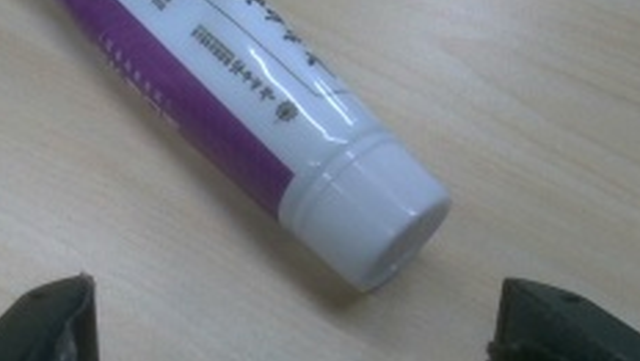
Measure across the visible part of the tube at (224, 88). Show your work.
Actual span ≈ 3.2 cm
Edges: (182, 131), (286, 28)
Span in pixels = √((286 - 182)² + (131 - 28)²) = 146 px
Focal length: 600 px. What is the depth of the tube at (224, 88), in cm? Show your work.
Depth = focal length · actual span / span in pixels = 600 · 3.2 / 146 = 13.2 cm
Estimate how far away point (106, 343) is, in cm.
13.1
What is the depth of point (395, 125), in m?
0.159
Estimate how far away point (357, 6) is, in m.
0.181
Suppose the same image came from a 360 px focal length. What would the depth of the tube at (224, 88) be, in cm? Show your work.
Depth = focal length · actual span / span in pixels = 360 · 3.2 / 146 = 7.9 cm
